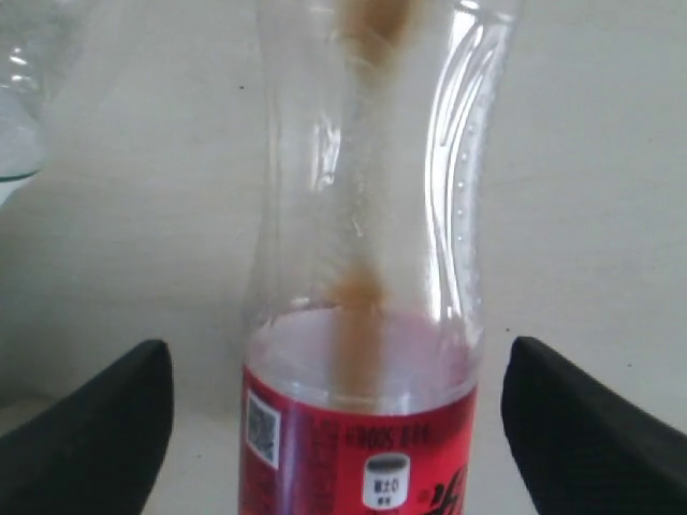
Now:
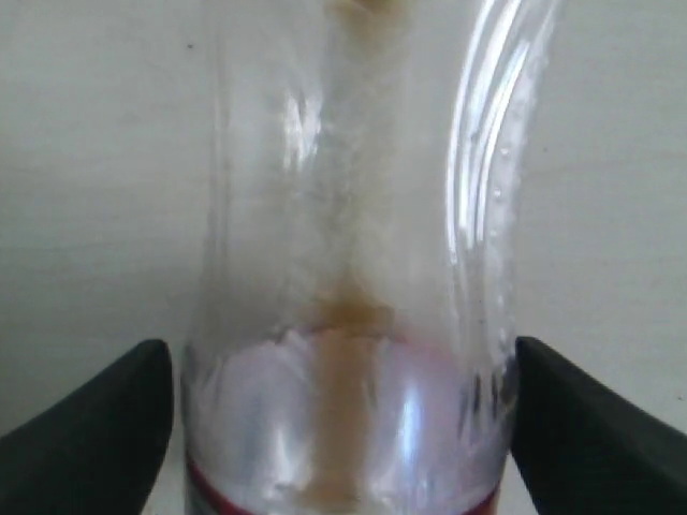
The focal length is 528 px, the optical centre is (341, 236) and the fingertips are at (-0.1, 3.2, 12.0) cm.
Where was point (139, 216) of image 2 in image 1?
[201, 215]
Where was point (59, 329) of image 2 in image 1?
[139, 305]
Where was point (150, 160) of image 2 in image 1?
[210, 172]
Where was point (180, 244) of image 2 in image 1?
[231, 237]
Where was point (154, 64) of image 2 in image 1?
[214, 101]
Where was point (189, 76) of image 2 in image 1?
[240, 109]
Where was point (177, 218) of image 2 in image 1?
[230, 216]
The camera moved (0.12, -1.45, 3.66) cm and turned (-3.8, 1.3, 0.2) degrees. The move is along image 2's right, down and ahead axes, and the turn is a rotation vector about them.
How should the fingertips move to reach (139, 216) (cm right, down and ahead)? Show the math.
Match in image 1: (201, 215)
Lens distortion: small
With the camera's turn undone = (201, 215) rotated by (3.8, -1.3, -0.2) degrees = (187, 180)
Parallax in x = 187 - 139 = 48 px
Pixels from centre = 187 - 341 = -154 px
Depth = (focal length · move right - pixels from centre · move ahead) / parallax = (528 · 0.12 - (-154) · 3.66) / 48 = (63.36 - (-563.64)) / 48 = 627 / 48 = 13.1 cm
Right of the camera = (x - centre x) · depth / focal length = (139 - 341) · 13.1 / 528 = -5.0 cm
Down from the camera = (y - centre y) · depth / focal length = (216 - 236) · 13.1 / 528 = -0.5 cm
From the fingertips = (right, down, depth) - fingertips = (-5.0, -0.5, 13.1) - (-0.1, 3.2, 12.0) = (-4.9, -3.7, 1.1) cm
Between the fingers? no
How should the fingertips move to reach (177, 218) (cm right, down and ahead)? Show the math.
Match in image 1: (230, 216)
Lens distortion: small
With the camera's turn undone = (230, 216) rotated by (3.8, -1.3, -0.2) degrees = (217, 181)
Parallax in x = 217 - 177 = 40 px
Pixels from centre = 217 - 341 = -124 px
Depth = (focal length · move right - pixels from centre · move ahead) / parallax = (528 · 0.12 - (-124) · 3.66) / 40 = (63.36 - (-453.84)) / 40 = 517.2 / 40 = 12.9 cm
Right of the camera = (x - centre x) · depth / focal length = (177 - 341) · 12.9 / 528 = -4.0 cm
Down from the camera = (y - centre y) · depth / focal length = (218 - 236) · 12.9 / 528 = -0.4 cm
From the fingertips = (right, down, depth) - fingertips = (-4.0, -0.4, 12.9) - (-0.1, 3.2, 12.0) = (-3.9, -3.6, 0.9) cm
Between the fingers? no
